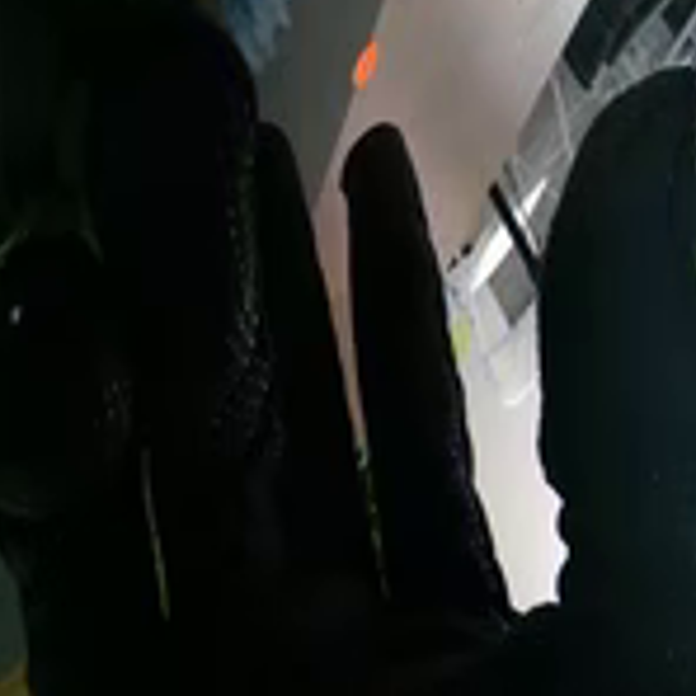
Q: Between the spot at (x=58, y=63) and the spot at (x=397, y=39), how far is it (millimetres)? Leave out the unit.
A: 138
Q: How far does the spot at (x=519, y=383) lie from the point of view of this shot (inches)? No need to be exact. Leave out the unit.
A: 91
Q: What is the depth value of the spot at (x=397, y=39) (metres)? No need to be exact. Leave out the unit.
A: 0.22
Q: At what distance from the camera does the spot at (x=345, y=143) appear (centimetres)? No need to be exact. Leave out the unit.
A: 23
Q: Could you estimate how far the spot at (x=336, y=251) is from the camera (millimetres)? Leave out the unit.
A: 279
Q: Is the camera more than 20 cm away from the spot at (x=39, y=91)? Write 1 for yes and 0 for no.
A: 0
